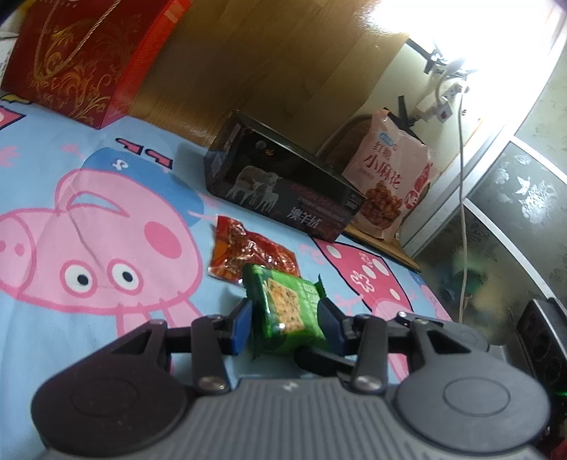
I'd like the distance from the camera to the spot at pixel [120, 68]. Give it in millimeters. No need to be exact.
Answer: 195
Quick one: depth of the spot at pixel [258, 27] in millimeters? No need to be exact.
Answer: 302
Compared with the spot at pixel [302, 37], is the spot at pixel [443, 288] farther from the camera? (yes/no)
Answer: Yes
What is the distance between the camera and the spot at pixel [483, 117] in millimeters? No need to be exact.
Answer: 578
